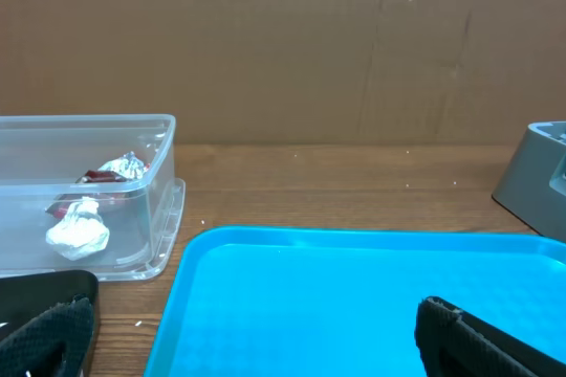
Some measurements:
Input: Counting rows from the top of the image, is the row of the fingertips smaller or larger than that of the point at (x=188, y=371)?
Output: smaller
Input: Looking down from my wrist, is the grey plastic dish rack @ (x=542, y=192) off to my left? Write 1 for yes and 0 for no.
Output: 0
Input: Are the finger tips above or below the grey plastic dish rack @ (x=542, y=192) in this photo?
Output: below
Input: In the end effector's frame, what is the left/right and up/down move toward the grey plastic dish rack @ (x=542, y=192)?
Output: 33.3 cm right / 10.2 cm down
